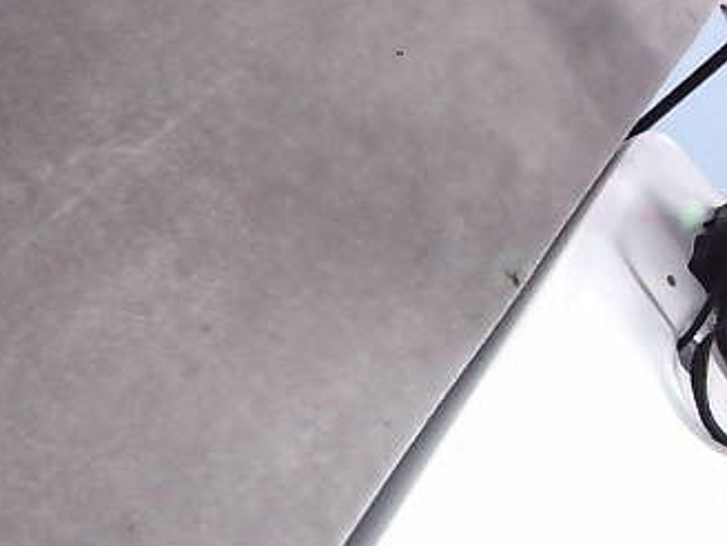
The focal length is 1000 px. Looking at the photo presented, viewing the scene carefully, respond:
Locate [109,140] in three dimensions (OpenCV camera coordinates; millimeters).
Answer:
(-85, -44, 336)

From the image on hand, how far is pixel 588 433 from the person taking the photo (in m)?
0.424

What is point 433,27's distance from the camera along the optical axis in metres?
0.457

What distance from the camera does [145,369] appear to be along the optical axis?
0.314m

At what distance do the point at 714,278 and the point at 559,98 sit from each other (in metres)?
0.112

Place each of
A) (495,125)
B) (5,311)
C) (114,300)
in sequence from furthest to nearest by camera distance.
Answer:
(495,125), (114,300), (5,311)

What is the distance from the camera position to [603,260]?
18.51 inches

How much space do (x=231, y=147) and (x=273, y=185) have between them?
0.81 inches

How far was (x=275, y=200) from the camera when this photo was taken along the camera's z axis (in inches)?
14.59

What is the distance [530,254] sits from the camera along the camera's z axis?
0.443m

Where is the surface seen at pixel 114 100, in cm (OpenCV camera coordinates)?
(-8.5, -5.9, 34.3)

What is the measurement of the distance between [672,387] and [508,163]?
0.125 metres

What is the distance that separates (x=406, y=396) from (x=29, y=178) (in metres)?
0.156

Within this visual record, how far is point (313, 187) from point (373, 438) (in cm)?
9.7

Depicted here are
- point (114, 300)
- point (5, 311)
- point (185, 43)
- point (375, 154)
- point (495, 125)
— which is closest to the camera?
point (5, 311)

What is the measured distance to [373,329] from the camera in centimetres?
37.7

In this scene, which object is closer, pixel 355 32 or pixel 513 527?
pixel 513 527

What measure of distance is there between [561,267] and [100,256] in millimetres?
215

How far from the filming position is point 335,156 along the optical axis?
396mm

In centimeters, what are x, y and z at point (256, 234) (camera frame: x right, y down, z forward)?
(-3.8, -1.4, 35.9)

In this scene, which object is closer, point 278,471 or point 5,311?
point 5,311

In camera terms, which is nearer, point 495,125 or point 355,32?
point 355,32

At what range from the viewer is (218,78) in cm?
37.4
